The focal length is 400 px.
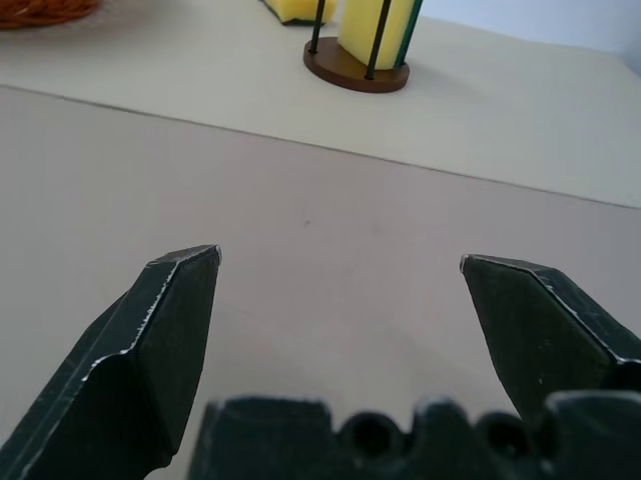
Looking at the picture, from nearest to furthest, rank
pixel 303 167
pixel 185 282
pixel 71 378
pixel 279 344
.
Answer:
pixel 71 378
pixel 185 282
pixel 279 344
pixel 303 167

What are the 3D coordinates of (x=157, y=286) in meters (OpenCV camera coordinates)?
(-0.027, 0.008, 0.068)

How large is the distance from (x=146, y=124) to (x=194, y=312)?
8.13 inches

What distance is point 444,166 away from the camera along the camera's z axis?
273 millimetres

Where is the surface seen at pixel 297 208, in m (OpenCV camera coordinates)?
(-0.010, -0.017, 0.213)

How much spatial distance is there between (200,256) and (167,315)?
0.076 feet

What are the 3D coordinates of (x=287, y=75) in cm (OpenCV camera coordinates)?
(-2.4, -14.2, 34.2)

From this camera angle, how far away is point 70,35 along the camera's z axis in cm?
32.0

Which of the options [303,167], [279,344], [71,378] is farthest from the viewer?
[303,167]

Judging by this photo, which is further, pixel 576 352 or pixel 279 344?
pixel 279 344

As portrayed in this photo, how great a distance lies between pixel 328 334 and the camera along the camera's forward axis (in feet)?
0.50

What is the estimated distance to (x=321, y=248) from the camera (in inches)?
7.55

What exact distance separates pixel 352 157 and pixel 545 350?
0.21m

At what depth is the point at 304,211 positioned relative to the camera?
0.21m

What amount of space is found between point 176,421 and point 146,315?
0.02 meters

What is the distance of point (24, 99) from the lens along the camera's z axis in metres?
0.24

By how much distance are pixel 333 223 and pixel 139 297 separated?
0.15 m

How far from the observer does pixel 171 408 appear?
66 mm

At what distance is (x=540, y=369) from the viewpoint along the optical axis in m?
0.07

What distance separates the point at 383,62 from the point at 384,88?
2.8cm

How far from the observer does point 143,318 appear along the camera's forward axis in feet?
0.20

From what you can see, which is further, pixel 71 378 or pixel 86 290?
pixel 86 290

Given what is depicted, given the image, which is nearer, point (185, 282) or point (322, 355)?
point (185, 282)
